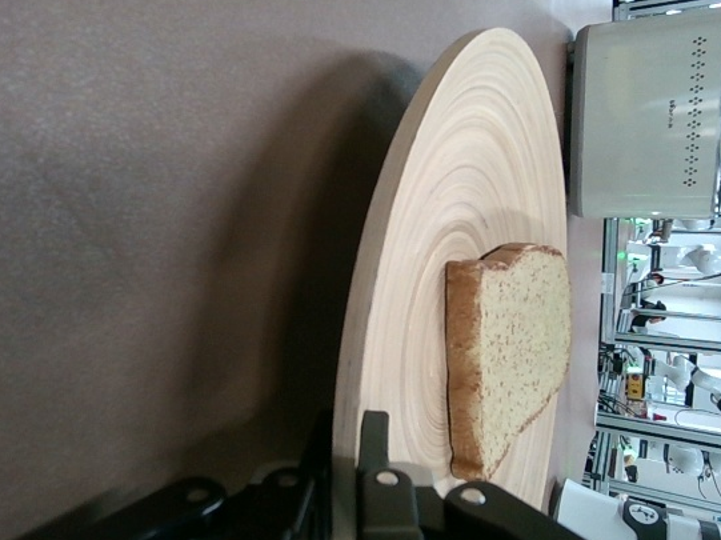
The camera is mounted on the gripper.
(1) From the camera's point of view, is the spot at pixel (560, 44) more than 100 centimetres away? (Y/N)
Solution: N.
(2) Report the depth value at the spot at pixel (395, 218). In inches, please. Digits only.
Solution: 5.6
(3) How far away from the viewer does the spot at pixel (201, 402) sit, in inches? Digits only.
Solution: 5.5
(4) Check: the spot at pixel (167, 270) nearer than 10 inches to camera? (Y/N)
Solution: Y.
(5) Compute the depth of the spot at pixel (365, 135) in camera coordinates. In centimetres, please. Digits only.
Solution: 20.8
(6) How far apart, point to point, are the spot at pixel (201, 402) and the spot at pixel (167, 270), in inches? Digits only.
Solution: 1.5
